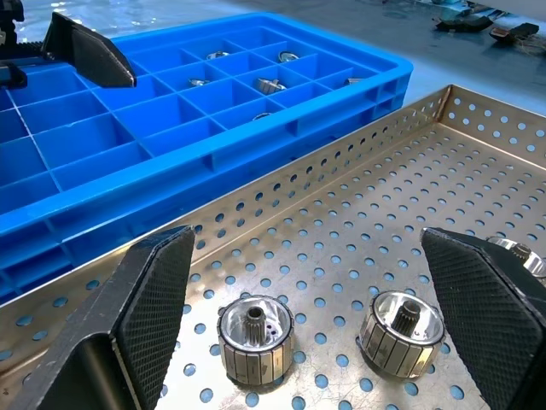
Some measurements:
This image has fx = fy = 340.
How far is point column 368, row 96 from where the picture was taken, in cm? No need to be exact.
around 29 centimetres
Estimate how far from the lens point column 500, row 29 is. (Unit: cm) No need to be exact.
around 54 centimetres
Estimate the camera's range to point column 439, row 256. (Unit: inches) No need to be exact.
around 4 inches
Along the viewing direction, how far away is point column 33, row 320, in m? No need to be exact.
around 0.16 metres
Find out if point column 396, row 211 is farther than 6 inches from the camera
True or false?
true
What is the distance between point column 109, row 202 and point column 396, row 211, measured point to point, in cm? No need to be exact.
around 19 centimetres
